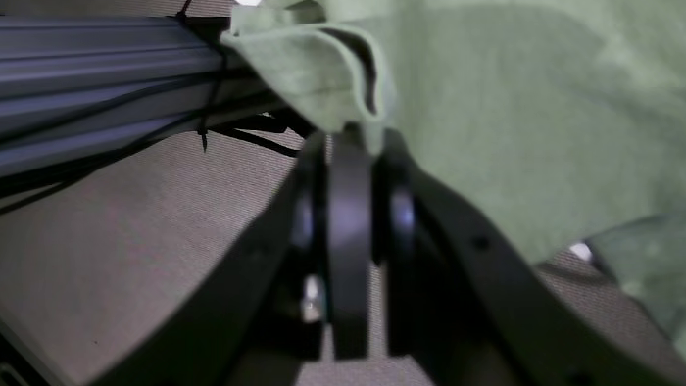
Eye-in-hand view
### In this photo, does the spot at pixel [295, 187] lie less than 20 cm from the point the shot was taken from?
yes

### From the camera, how far is the spot at pixel [683, 204]?
18.8 cm

### Depth reading at the spot at pixel [259, 232]?
8.6 cm

### camera distance: the spot at pixel [641, 187] less than the spot at pixel [247, 310]?
no

### Length of the straight line joining the spot at pixel [683, 204] and the spot at pixel [79, 27]?
30.9 cm

### Looking at this photo, would you say the spot at pixel [79, 27] is nearer to the camera than the spot at pixel [682, 118]?
no

### I need the actual distance from the spot at pixel [682, 118] to the spot at pixel [295, 187], not the on-screen one.
15.5 cm

